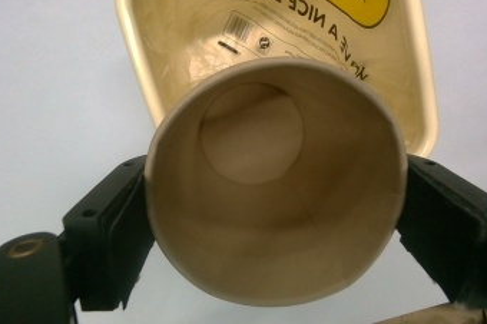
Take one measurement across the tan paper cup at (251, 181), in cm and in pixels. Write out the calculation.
Real size: about 7.0 cm
Edges: (146, 181), (404, 181)
Size in pixels = 404 - 146 = 258 px
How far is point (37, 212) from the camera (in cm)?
31.5
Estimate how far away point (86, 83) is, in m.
0.29
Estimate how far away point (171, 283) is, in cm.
34.7
